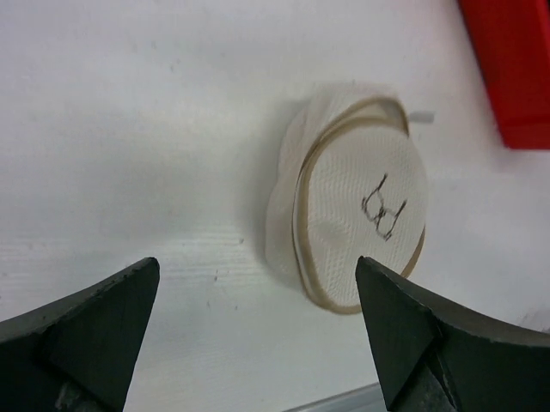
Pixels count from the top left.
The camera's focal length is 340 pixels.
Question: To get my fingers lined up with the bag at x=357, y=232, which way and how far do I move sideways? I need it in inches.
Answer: Right by 3 in.

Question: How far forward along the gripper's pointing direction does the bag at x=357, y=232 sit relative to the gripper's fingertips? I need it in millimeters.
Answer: 78 mm.

